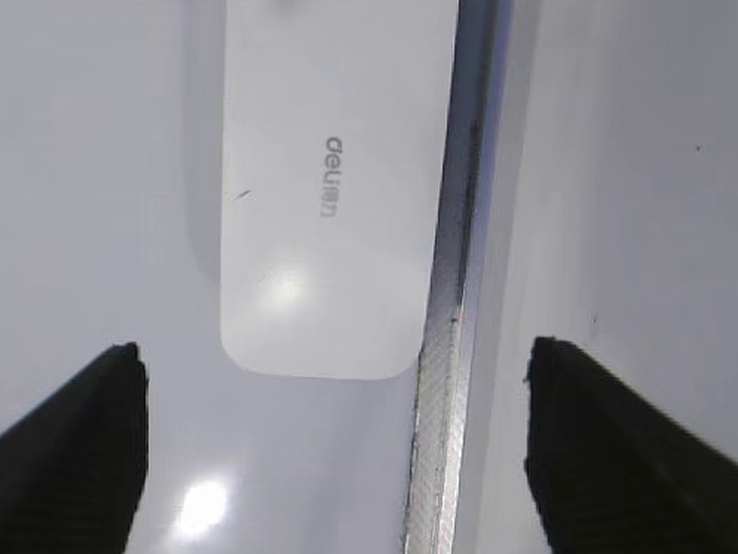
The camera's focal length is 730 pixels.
How far from the camera would you say the spot at pixel (450,248) is? A rough figure will do.
Answer: About 10 in.
Which would the camera see as farther away: the spot at pixel (257,235) or the spot at pixel (279,471)?
Answer: The spot at pixel (279,471).
Compute the depth of the spot at pixel (413,291) in camera coordinates. A rough figure will do.
Answer: About 9 in.
How distant is the spot at pixel (279,471) from the spot at pixel (674,324)? A rough figure will do.
Answer: About 6 in.
Where along the depth axis is the spot at pixel (674,324), counting from the camera? A rough figure will do.
Answer: About 10 in.
Could you tell me how far apart the spot at pixel (257,235) and the spot at pixel (450,250) really are? A rough figure will do.
Answer: About 3 in.
